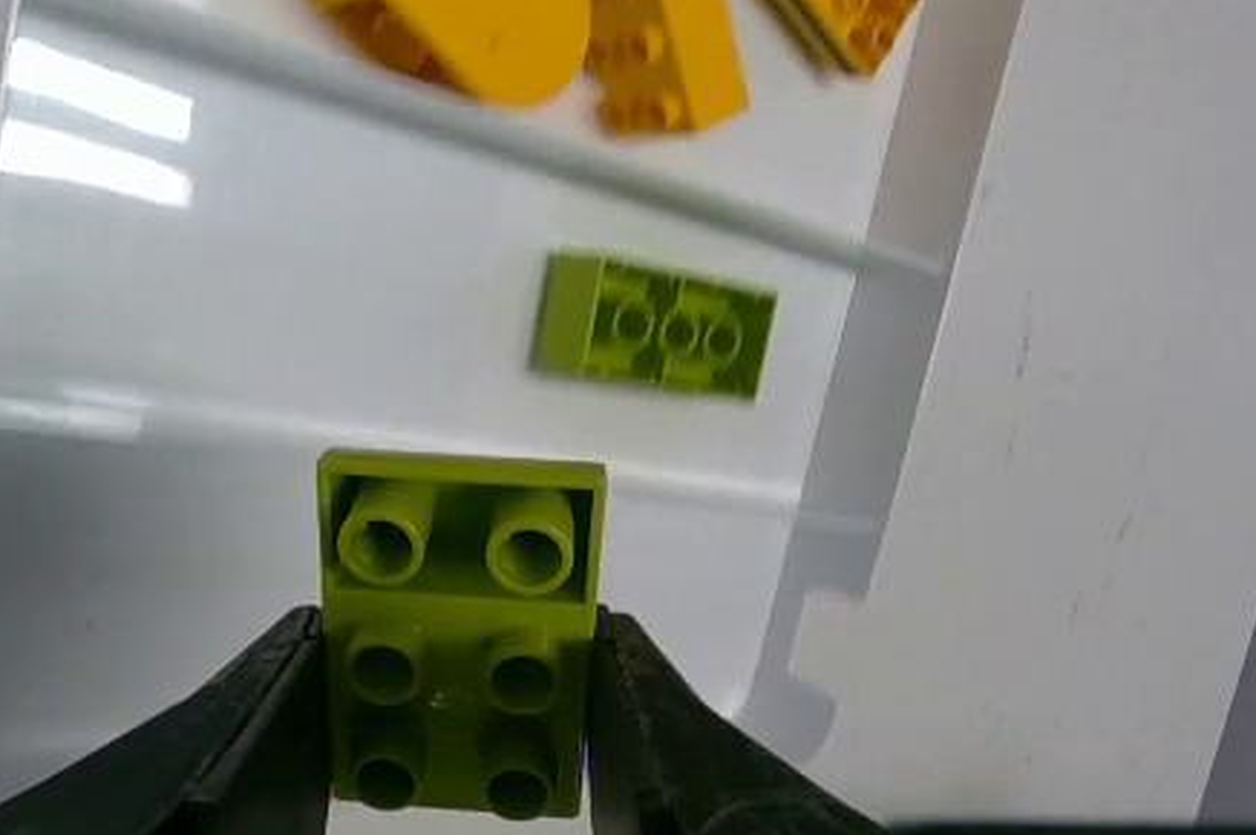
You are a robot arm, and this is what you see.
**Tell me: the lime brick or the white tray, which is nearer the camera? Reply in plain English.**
It looks like the lime brick is nearer.

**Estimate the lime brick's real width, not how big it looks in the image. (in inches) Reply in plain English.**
About 1.2 inches, judging by the image.

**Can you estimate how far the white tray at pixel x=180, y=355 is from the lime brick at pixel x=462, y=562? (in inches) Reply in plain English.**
That's roughly 5.5 inches.

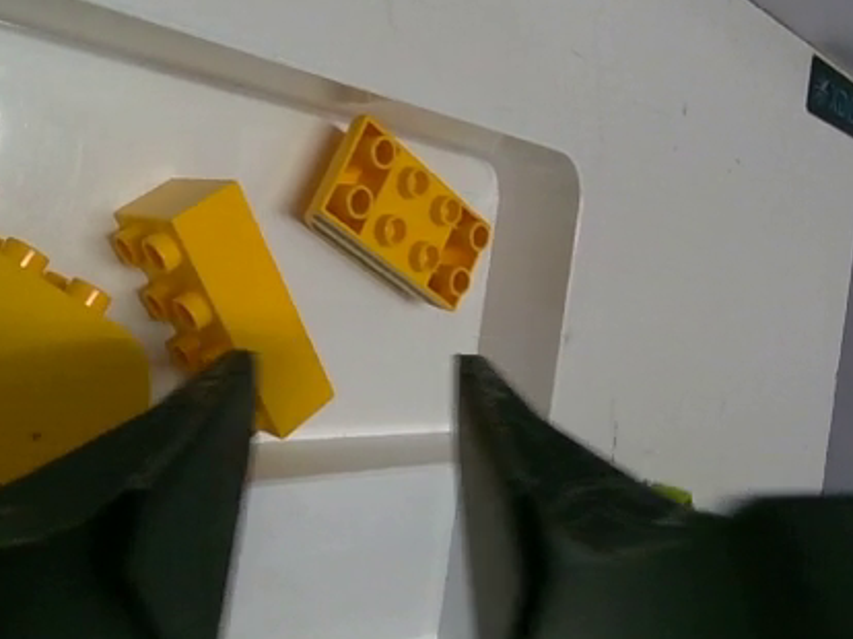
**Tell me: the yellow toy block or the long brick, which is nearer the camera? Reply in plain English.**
It looks like the long brick is nearer.

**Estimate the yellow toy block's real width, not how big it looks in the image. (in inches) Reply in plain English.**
About 1.3 inches, judging by the image.

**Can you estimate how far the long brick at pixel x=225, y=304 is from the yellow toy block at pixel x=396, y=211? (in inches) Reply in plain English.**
That's roughly 2.7 inches.

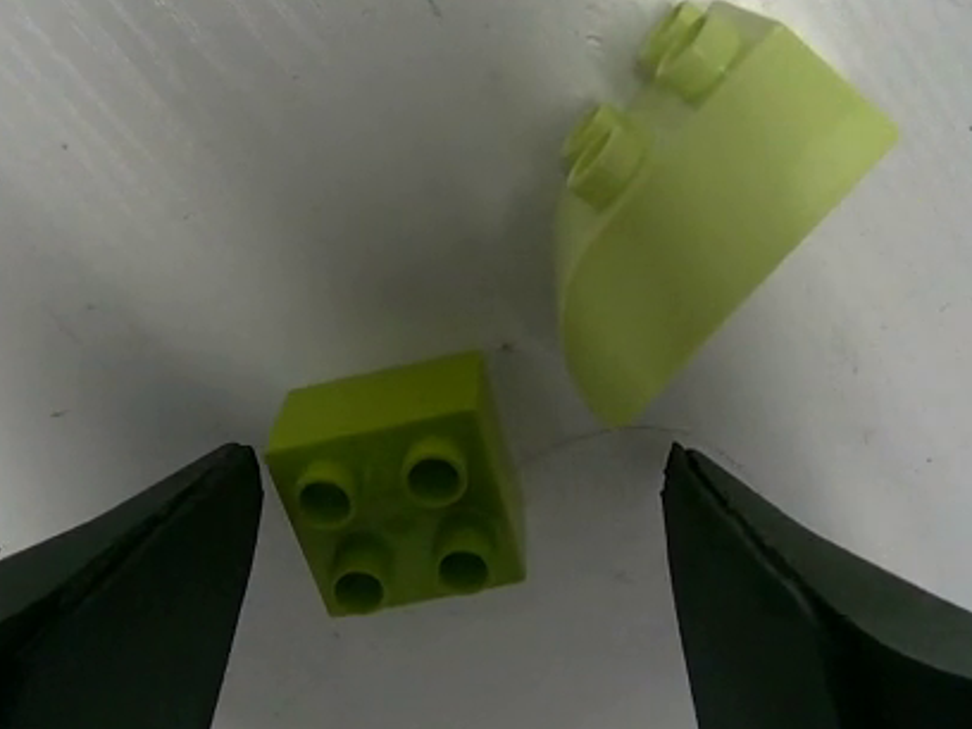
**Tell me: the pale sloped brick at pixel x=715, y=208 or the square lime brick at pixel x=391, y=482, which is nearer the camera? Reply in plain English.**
It looks like the pale sloped brick is nearer.

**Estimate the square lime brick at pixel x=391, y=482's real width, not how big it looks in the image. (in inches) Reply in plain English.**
About 1.3 inches, judging by the image.

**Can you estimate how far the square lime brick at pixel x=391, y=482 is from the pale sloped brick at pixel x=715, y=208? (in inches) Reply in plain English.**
That's roughly 2.4 inches.

